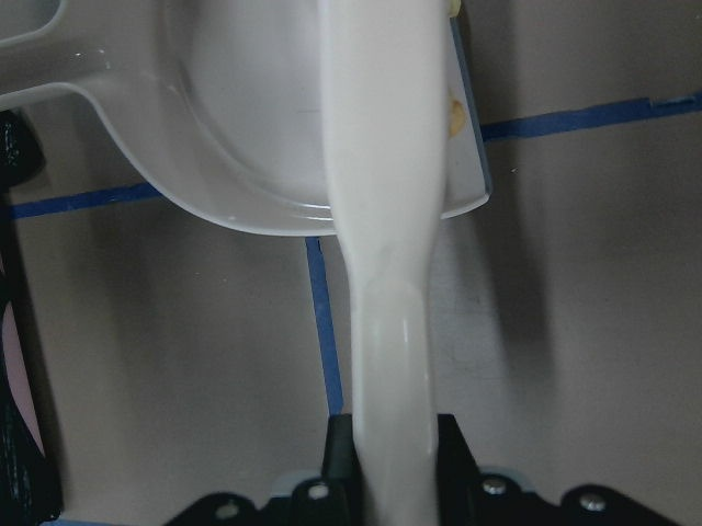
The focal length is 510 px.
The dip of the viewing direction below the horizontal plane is 72°.
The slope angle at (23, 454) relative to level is 74°.
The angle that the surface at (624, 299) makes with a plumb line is 90°.
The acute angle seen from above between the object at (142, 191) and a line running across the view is 8°.
